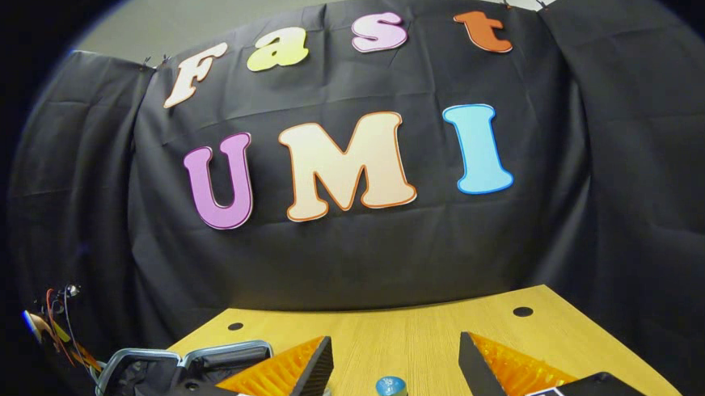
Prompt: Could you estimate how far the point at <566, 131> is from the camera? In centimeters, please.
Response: Approx. 67.6 centimeters

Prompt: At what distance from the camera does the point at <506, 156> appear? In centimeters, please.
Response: Approx. 69.5 centimeters

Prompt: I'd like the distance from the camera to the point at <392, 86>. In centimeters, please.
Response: Approx. 77.4 centimeters

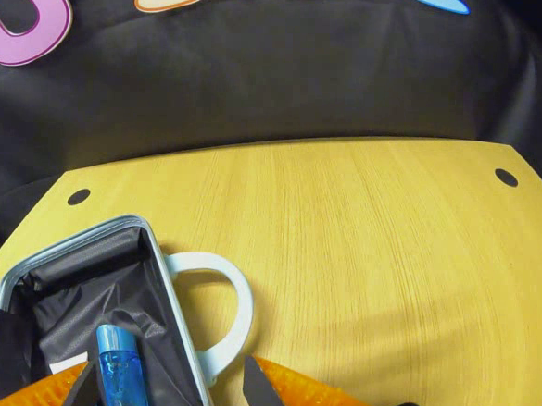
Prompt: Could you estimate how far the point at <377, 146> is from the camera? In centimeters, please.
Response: Approx. 59.1 centimeters

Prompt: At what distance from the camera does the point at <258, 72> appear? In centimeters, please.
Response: Approx. 50.4 centimeters

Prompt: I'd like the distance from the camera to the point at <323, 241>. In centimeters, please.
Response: Approx. 39.7 centimeters

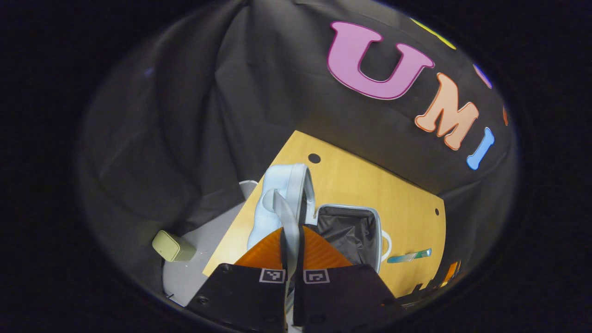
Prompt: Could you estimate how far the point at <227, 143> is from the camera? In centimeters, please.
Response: Approx. 76.2 centimeters

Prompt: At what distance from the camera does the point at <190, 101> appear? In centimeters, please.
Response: Approx. 40.9 centimeters

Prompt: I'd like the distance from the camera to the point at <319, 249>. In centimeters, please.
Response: Approx. 9.5 centimeters

